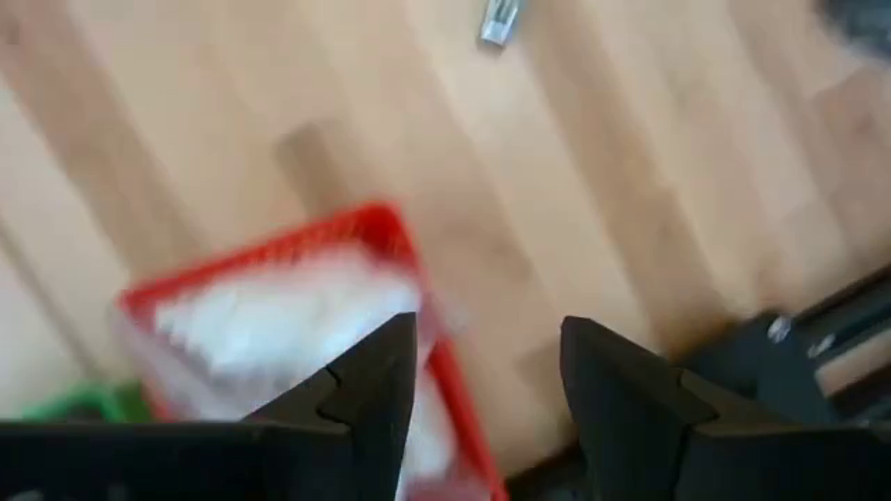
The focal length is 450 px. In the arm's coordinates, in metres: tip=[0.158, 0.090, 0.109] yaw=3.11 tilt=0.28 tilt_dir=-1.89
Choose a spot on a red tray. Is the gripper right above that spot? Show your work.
Red tray: pixel (369, 224)
Where the gripper would land: (448, 264)
Offset right in the image ≈ -0.035 m
Offset up in the image ≈ 0.022 m
Image right, in the arm's axes = (cos(yaw), sin(yaw)) = (cos(3.11), sin(3.11)) = (-1.000, 0.032)
Image up, in the arm's axes = (-sin(yaw), cos(yaw)) = (-0.032, -1.000)
Move = offset right × image right + offset up × image up = -0.035 × (-1.000, 0.032) + 0.022 × (-0.032, -1.000) = (0.034, -0.023) m
New position = tip + move = (0.158, 0.090) + (0.034, -0.023) = (0.192, 0.067) m
Distance to move = √(0.034² + (-0.023)²) = 0.041 m
Lined up (within 0.02 m)? 0.041 ≥ 0.02, so no
